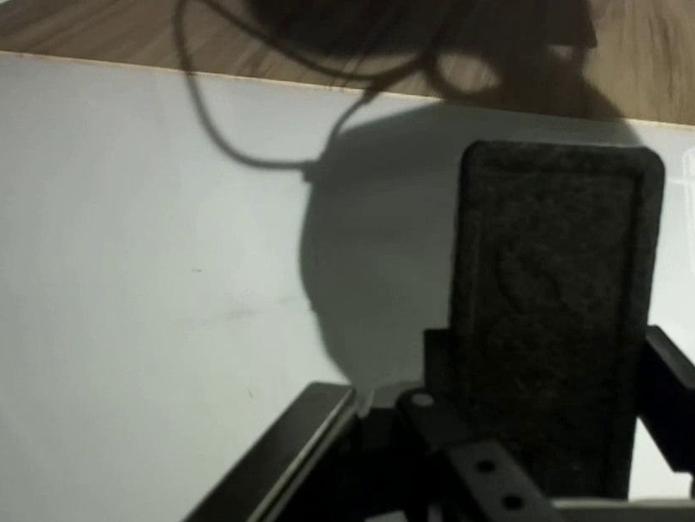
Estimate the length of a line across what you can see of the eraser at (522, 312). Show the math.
Physical span ≈ 4.8 cm
Opposite edges: (450, 304), (645, 327)
Apparent span = sqrt((645 - 450)^2 + (327 - 304)^2) = 196 px
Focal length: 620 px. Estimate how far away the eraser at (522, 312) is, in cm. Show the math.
Distance from the camera = focal length * physical span / apparent span = 620 * 4.8 / 196 = 15.2 cm
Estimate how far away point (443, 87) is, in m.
0.630
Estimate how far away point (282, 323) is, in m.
0.377
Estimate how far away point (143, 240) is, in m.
0.434
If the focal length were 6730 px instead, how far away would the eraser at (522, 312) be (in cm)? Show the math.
Distance from the camera = focal length * physical span / apparent span = 6730 * 4.8 / 196 = 164.8 cm
